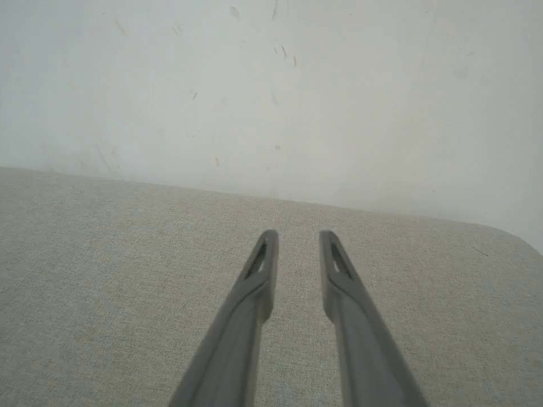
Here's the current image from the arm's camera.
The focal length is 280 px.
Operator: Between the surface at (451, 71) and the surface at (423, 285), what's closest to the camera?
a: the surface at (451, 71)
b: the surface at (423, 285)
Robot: b
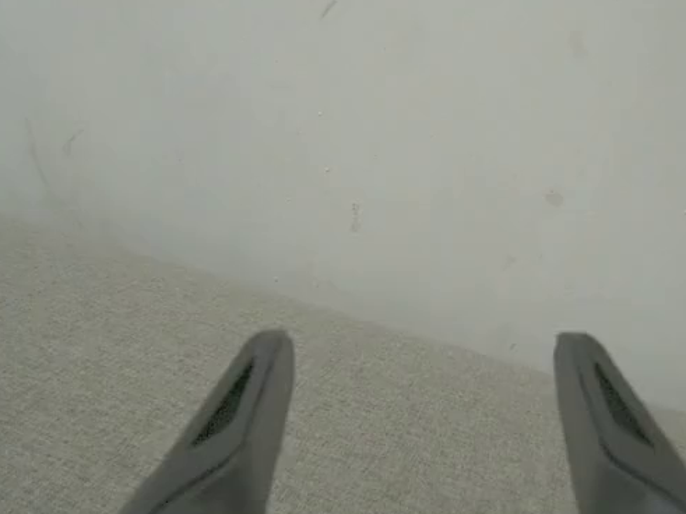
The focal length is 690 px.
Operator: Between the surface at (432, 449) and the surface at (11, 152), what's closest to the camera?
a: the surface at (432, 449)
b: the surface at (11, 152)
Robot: a
